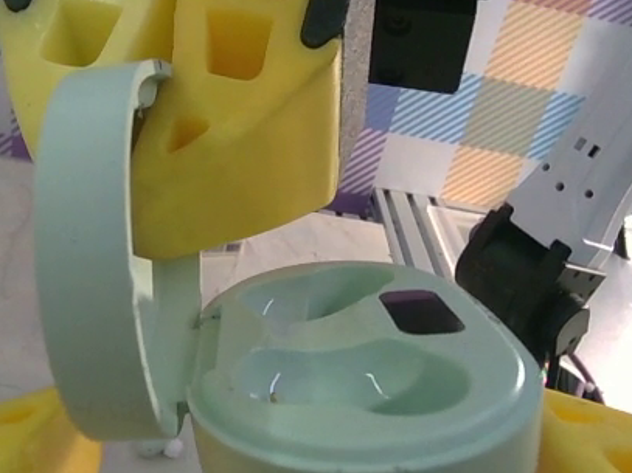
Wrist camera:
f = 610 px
Q: Judge whether the surface at 229,158 lies more than 20 cm away from the camera.
A: nope
Q: How far back from the lens is the surface at 73,329?
A: Estimated at 6.2 cm.
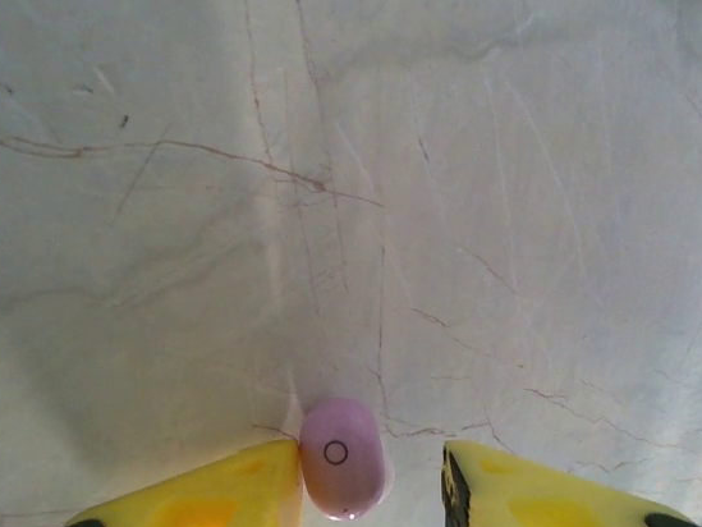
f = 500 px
Q: Judge whether the surface at 532,329 lies more than 8 cm away from the camera.
A: yep
Q: How far back from the lens is the surface at 371,15?
A: Estimated at 8.3 cm.
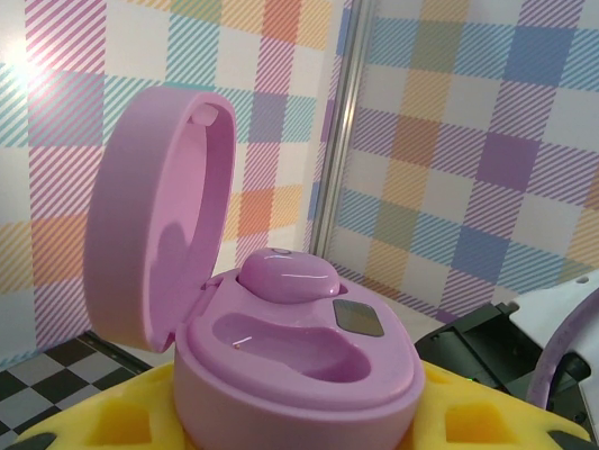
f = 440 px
Q: Judge whether the surface at 15,219 lies more than 23 cm away from the camera.
A: yep
Q: How far back from the lens is the surface at 56,177?
A: Estimated at 52.6 cm.
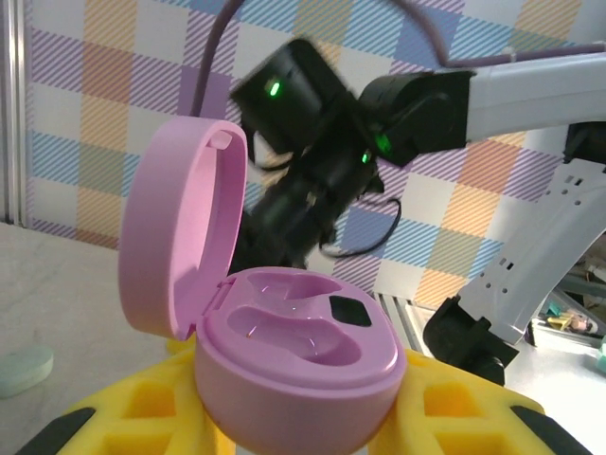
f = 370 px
Q: Judge whether the surface at 102,337 lies more than 21 cm away from the camera.
A: yep
Q: How far back from the lens is the surface at 439,257?
A: Estimated at 72.9 cm.
